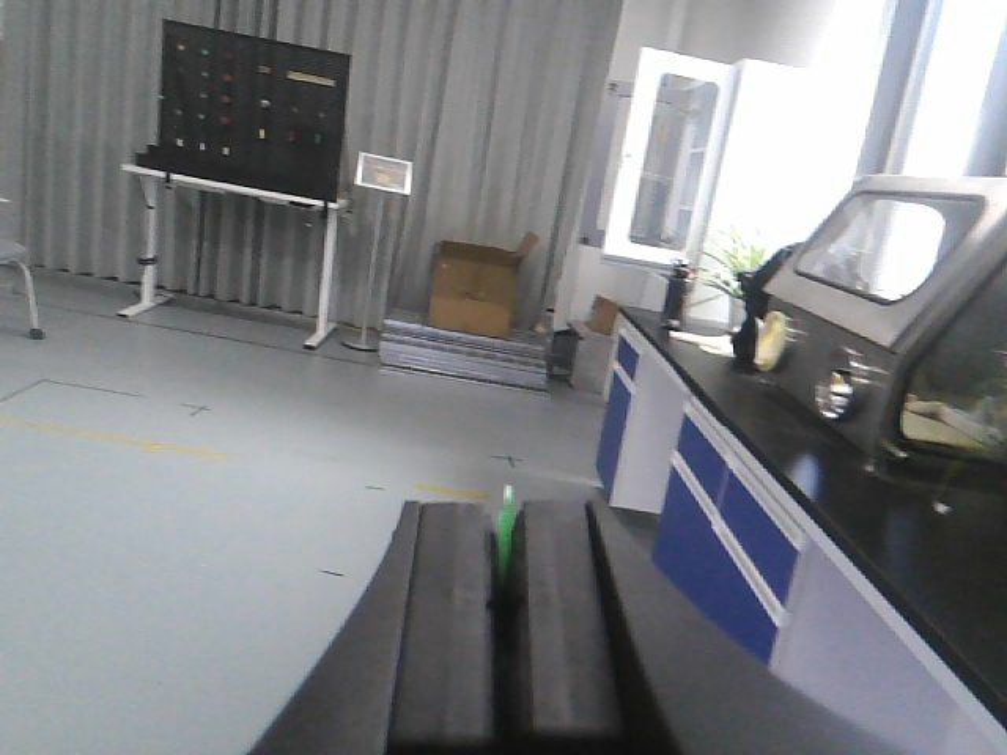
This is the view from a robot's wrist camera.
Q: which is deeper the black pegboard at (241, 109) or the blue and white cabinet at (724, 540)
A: the black pegboard
